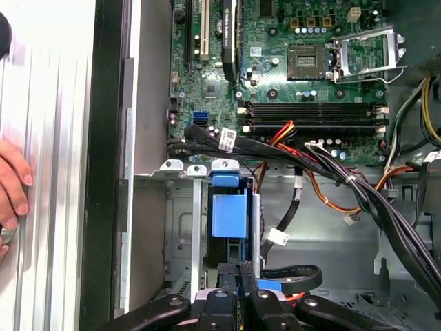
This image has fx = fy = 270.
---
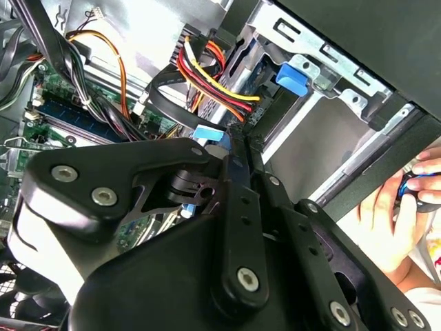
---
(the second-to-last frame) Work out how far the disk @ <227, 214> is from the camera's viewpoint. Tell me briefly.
Maybe 16.9 cm.
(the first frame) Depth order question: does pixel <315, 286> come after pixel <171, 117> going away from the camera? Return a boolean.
false
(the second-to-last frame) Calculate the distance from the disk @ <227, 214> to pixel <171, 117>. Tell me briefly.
Around 17.9 cm.
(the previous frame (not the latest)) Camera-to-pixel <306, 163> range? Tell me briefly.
The camera is 24.6 cm from pixel <306, 163>.
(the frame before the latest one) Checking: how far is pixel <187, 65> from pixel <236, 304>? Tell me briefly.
Roughly 27.6 cm.
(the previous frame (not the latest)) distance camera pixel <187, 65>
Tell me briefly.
I'd estimate 31.8 cm.
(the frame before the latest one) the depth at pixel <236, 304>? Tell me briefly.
Looks like 10.8 cm.
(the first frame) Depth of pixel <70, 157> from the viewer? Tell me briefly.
Pixel <70, 157> sits about 34.8 cm away.
